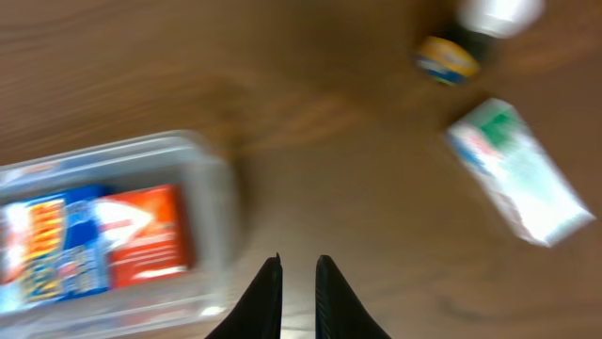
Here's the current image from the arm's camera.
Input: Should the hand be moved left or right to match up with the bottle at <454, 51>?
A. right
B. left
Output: A. right
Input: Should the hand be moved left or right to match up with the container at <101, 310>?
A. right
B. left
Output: B. left
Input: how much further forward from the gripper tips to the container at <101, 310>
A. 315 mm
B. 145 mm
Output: B. 145 mm
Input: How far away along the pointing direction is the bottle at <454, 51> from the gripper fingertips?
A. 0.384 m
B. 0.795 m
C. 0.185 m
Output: C. 0.185 m
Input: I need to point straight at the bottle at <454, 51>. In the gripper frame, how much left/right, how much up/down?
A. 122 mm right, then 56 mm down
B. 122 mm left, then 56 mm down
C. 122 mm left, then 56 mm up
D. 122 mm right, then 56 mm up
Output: D. 122 mm right, then 56 mm up
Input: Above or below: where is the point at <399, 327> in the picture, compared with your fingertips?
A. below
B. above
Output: A. below
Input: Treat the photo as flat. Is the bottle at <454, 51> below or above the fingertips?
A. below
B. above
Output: B. above
